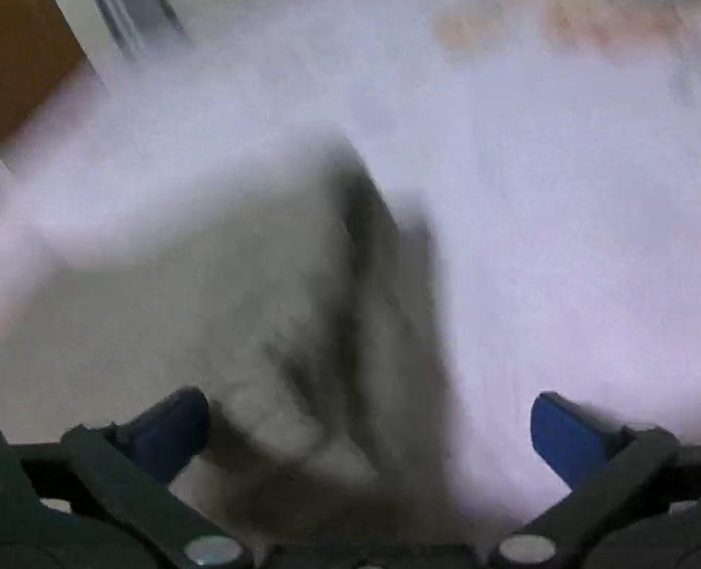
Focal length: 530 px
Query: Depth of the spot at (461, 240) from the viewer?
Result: Around 269 millimeters.
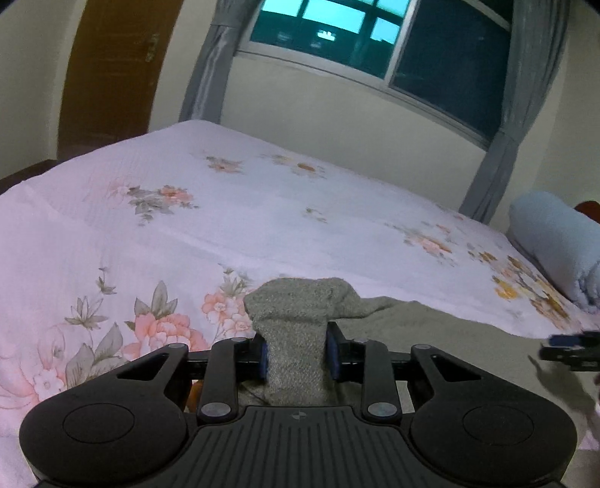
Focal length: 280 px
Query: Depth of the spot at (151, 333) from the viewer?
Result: Around 189 millimeters.
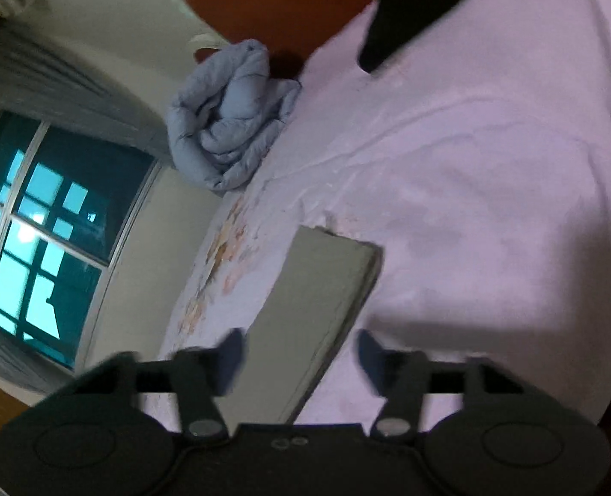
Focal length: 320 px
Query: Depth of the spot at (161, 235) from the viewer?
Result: Around 1797 millimeters.
